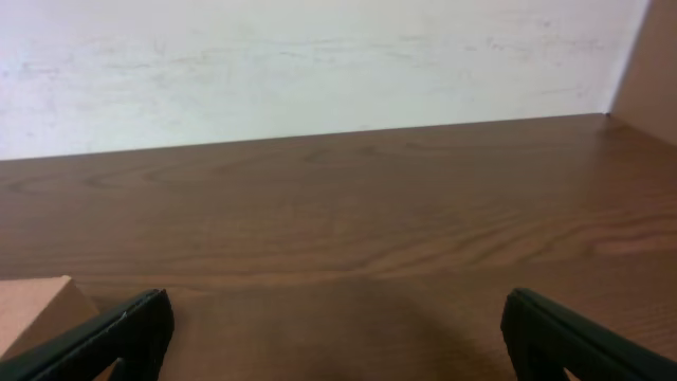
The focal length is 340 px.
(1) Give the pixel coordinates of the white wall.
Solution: (316, 64)
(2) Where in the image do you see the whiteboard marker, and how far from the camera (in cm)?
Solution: There isn't a whiteboard marker in this view.
